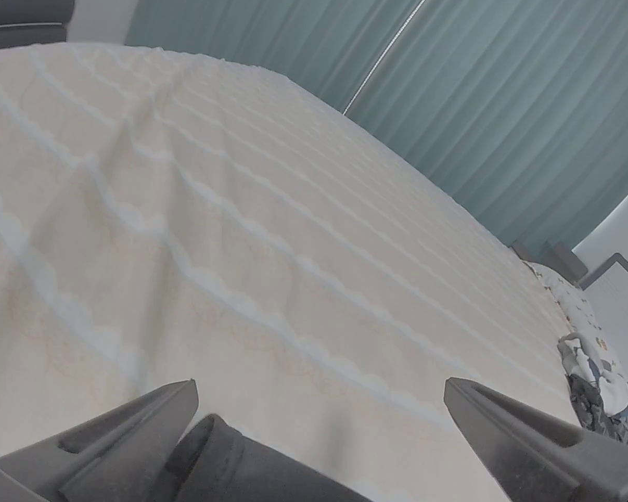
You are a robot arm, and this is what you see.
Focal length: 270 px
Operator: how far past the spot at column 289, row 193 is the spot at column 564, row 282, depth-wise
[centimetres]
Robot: 68.1 cm
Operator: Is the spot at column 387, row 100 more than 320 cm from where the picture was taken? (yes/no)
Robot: no
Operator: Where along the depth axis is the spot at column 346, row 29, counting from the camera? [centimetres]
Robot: 118.5 cm
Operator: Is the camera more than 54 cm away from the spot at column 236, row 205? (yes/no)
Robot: no
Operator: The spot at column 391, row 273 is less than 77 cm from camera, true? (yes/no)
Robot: yes
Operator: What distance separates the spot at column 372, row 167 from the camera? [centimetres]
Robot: 62.5 cm
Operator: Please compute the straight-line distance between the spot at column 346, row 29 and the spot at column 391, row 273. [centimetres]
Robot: 149.2 cm
